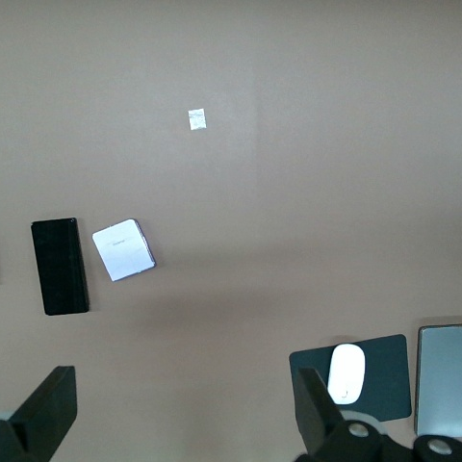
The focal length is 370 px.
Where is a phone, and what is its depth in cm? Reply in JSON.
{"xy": [56, 236], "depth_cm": 59.1}
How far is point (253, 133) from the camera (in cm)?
58.2
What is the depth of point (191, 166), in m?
0.588
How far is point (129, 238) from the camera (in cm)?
58.8
